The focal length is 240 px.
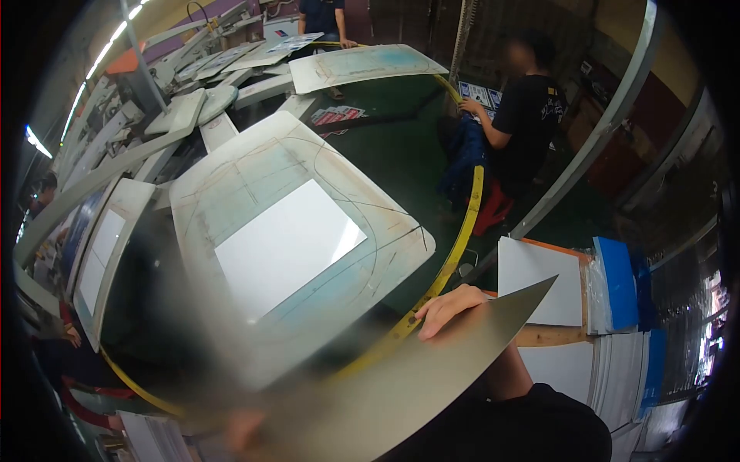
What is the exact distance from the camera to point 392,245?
1.823 feet

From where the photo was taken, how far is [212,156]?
2.491 feet

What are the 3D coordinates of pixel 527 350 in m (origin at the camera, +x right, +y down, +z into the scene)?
(0.410, 0.310, 0.485)

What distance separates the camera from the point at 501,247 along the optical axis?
65.9 cm

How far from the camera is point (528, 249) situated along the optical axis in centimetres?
63.0

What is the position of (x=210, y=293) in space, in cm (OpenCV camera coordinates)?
(-40.5, 14.2, 46.7)

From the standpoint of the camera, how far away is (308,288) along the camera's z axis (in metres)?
0.511

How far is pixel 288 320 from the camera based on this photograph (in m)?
0.453

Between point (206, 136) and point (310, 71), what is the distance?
669 millimetres

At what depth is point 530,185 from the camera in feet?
4.564

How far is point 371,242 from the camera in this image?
1.832 ft

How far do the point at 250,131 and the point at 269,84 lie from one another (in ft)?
1.631

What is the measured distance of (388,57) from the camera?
3.674 feet

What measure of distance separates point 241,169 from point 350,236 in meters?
0.474

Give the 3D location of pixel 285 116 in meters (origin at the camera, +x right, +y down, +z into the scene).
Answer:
(-0.364, -0.481, 0.826)

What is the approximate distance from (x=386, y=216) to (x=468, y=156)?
0.661 metres

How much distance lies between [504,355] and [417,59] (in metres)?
1.502
